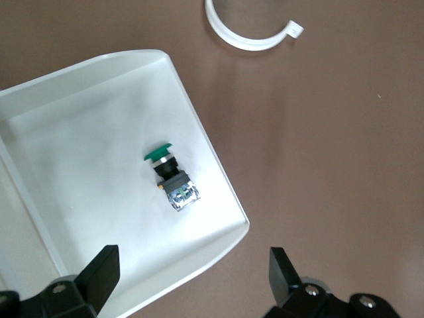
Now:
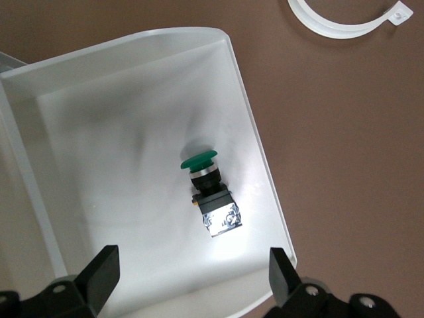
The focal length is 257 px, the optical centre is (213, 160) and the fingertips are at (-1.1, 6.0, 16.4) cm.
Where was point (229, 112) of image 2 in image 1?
[177, 114]
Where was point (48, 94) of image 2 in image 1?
[19, 115]
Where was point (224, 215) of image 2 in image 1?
[185, 192]
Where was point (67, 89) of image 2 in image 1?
[37, 109]
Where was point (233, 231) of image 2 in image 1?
[194, 204]
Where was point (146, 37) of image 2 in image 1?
[101, 60]
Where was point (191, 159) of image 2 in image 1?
[152, 152]
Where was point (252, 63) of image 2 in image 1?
[190, 75]
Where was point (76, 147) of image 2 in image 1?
[52, 157]
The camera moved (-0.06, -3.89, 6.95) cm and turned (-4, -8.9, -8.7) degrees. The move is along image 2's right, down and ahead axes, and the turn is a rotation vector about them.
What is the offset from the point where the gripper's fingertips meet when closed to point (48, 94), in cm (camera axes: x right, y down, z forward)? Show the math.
Match in image 1: (19, 115)
Lens distortion: small
Without the rotation = (19, 115) rotated by (4, 8.9, 8.7) degrees = (82, 78)
Parallax in x = 82 - 48 = 34 px
Pixels from centre = 82 - 213 = -131 px
Depth = (focal length * move right - pixels from centre * move ahead) / parallax = (257 * (-0.06) - (-131) * 6.95) / 34 = (-15.42 - (-910.45)) / 34 = 895.03 / 34 = 26.3 cm
Right of the camera ≈ -17.1 cm
Down from the camera ≈ -6.8 cm
From the fingertips = (right, down, depth) - fingertips = (-17.1, -6.8, 26.3) - (-1.1, 6.0, 16.4) = (-16.0, -12.8, 9.9) cm
Between the fingers? no
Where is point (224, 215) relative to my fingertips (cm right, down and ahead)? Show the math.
Match in image 1: (185, 192)
Lens distortion: small
Without the rotation = (185, 192) rotated by (4, 8.9, 8.7) degrees = (222, 172)
Parallax in y = 172 - 215 = -43 px
Pixels from centre = 172 - 160 = 12 px
Depth = (focal length * move down - pixels from centre * move ahead) / parallax = (257 * (-3.89) - 12 * 6.95) / (-43) = (-999.73 - 83.4) / (-43) = -1083.13 / (-43) = 25.2 cm
Right of the camera = (x - centre x) * depth / focal length = (224 - 213) * 25.2 / 257 = 1.1 cm
Down from the camera = (y - centre y) * depth / focal length = (215 - 160) * 25.2 / 257 = 5.4 cm
From the fingertips = (right, down, depth) - fingertips = (1.1, 5.4, 25.2) - (-1.1, 6.0, 16.4) = (2.2, -0.6, 8.8) cm
Between the fingers? no
